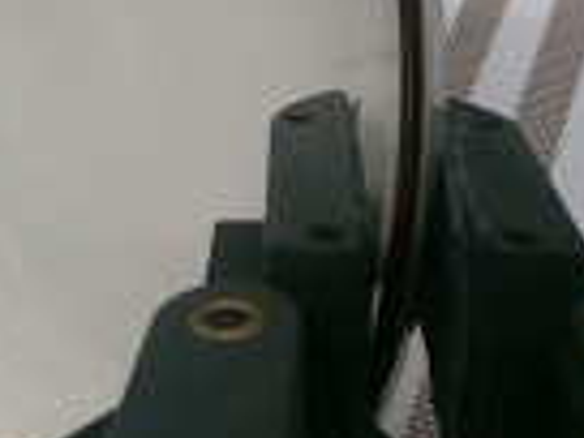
Looking at the spot at <2, 191> and the spot at <560, 255>, what sits nearer the lens is the spot at <560, 255>.
Looking at the spot at <139, 143> and the spot at <526, 435>, what sits nearer the lens is the spot at <526, 435>.
Looking at the spot at <195, 143> and the spot at <88, 130>, what sits nearer the lens is the spot at <195, 143>.
Taking depth into account, the spot at <88, 130> and the spot at <195, 143> are 3.0 centimetres apart.
Judging by eye, the spot at <405, 126> is 8.6 centimetres from the camera.
From the spot at <2, 191> to the spot at <526, 435> it is 12.3 centimetres.
